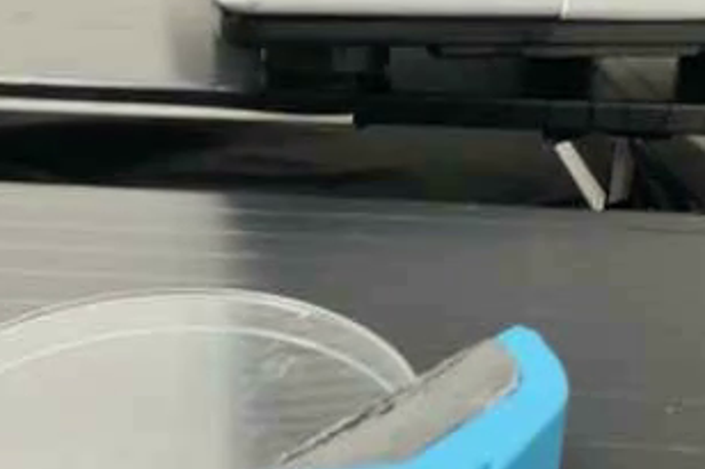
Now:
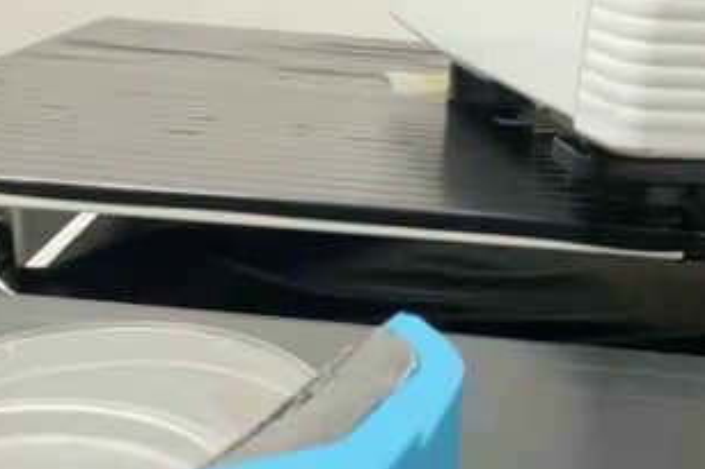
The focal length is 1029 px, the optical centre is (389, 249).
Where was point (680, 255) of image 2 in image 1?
[351, 118]
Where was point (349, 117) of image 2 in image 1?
[94, 2]
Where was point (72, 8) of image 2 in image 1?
out of view
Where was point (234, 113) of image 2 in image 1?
out of view
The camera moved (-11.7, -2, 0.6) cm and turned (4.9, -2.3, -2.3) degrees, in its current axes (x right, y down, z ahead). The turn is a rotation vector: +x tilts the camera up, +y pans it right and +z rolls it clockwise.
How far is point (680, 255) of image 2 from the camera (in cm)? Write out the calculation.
Match in image 1: (351, 118)
Lens distortion: small
Corrected for the turn = (351, 118) rotated by (-4.9, 2.3, 2.3) degrees = (396, 206)
Disparity in x = 396 - 680 = -284 px
Pixels from centre = 396 - 389 = 7 px
Depth = (focal length × move right - pixels from centre × move ahead) / disparity = (1029 × (-11.7) - 7 × 0.6) / (-284) = (-12039.3 - 4.2) / (-284) = -12043.5 / (-284) = 42.4 cm
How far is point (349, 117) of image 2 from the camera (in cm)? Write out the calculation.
Match in image 1: (94, 2)
Lens distortion: small
Corrected for the turn = (94, 2) rotated by (-4.9, 2.3, 2.3) degrees = (151, 85)
Disparity in x = 151 - 349 = -198 px
Pixels from centre = 151 - 389 = -238 px
Depth = (focal length × move right - pixels from centre × move ahead) / disparity = (1029 × (-11.7) - (-238) × 0.6) / (-198) = (-12039.3 - (-142.8)) / (-198) = -11896.5 / (-198) = 60.1 cm
